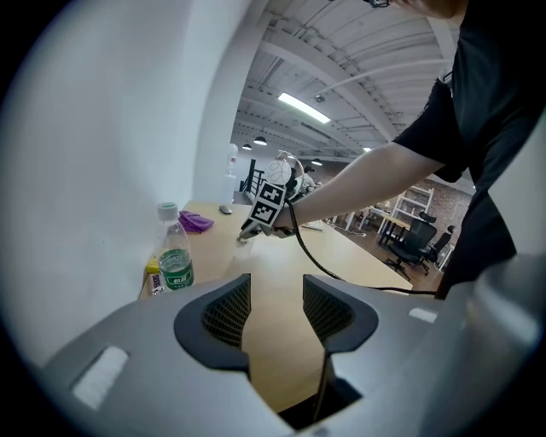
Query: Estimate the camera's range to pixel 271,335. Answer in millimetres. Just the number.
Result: 215
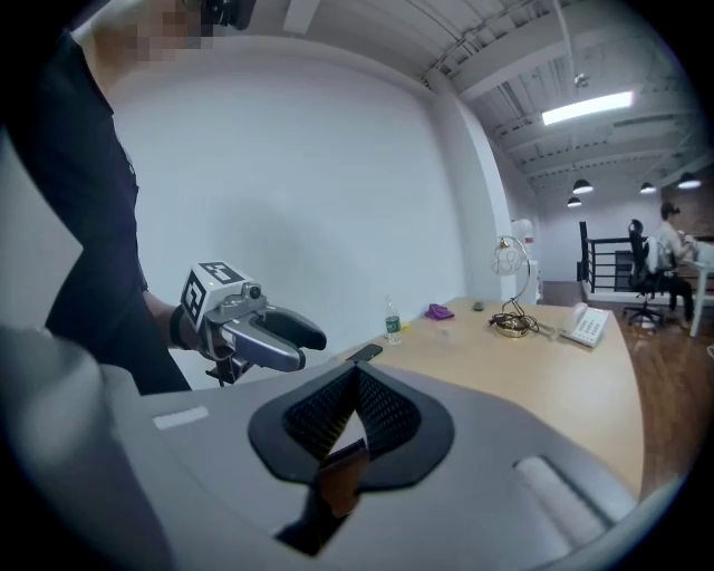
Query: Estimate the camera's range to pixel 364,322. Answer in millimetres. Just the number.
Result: 816
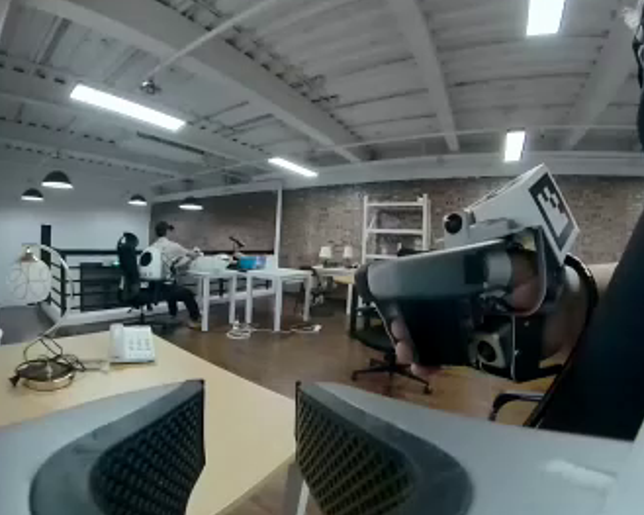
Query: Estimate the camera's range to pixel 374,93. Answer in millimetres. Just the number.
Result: 3230
